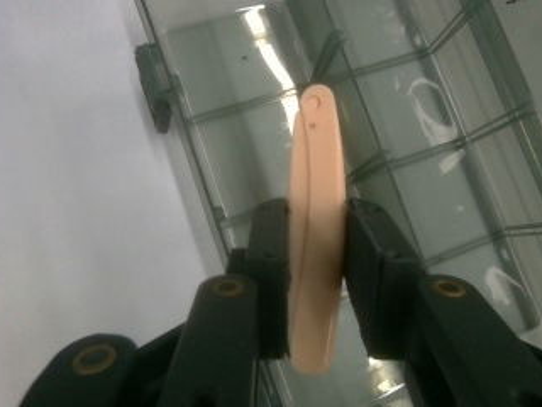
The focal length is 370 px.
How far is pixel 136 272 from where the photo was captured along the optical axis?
0.159 m

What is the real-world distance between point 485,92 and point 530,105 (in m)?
0.024

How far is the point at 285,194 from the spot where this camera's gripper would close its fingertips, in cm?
5.5

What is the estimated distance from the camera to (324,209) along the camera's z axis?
8.6cm

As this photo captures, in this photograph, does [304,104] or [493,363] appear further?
[304,104]

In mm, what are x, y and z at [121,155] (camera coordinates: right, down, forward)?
(-66, -21, 164)

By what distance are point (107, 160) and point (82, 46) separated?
0.054 metres

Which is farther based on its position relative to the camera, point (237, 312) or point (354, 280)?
point (354, 280)

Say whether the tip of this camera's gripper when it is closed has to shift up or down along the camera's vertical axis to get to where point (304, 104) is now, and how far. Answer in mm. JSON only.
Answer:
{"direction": "up", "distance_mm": 30}

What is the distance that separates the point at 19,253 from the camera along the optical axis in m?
0.156

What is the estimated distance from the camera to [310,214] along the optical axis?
86 millimetres

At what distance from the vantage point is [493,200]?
0.563 ft

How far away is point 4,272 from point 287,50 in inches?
6.16

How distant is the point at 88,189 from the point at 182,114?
0.202ft

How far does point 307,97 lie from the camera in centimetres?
8.9

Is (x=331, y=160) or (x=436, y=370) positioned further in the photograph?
(x=331, y=160)

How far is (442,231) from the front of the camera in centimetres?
16.9

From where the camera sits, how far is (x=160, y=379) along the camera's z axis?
0.063 m

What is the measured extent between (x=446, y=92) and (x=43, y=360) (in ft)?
0.707

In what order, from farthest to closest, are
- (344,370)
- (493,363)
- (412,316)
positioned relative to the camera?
1. (344,370)
2. (412,316)
3. (493,363)

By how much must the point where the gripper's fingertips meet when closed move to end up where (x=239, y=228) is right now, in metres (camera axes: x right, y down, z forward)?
(-0.026, 0.004, 0.051)

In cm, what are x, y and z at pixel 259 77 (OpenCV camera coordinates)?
(-0.5, -5.9, 17.2)

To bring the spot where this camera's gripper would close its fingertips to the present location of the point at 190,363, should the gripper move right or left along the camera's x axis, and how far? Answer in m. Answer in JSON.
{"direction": "left", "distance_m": 0.023}

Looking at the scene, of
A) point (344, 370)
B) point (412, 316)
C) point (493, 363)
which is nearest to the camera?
point (493, 363)

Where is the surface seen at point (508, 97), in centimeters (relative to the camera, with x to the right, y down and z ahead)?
(9.9, -4.4, 14.8)

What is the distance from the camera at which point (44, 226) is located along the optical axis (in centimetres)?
15.8

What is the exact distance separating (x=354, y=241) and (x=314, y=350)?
0.029 m
